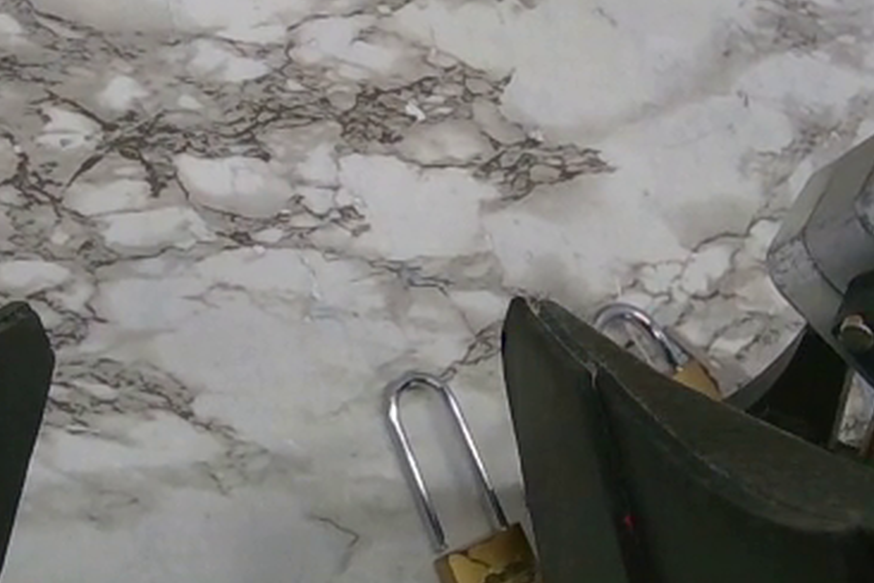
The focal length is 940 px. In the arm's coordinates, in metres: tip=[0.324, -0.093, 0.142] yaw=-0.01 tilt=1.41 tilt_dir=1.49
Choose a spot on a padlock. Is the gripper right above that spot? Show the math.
Padlock: at (488, 579)
Going straight down, the gripper lands at: (110, 497)
Gap right in the picture ≈ 0.110 m
Gap up in the picture ≈ -0.018 m
Picture right, in the arm's axes = (cos(yaw), sin(yaw)) = (cos(-0.01), sin(-0.01)) = (1.000, -0.010)
Picture up, in the arm's axes = (-sin(yaw), cos(yaw)) = (0.010, 1.000)
Move = gap right · picture right + gap up · picture up = 0.110 · (1.000, -0.010) + (-0.018) · (0.010, 1.000) = (0.110, -0.019) m
New position = tip + move = (0.324, -0.093) + (0.110, -0.019) = (0.434, -0.112) m
Distance to move = √(0.110² + (-0.019)²) = 0.112 m
Lined up (within 0.02 m)? 0.112 ≥ 0.02, so no
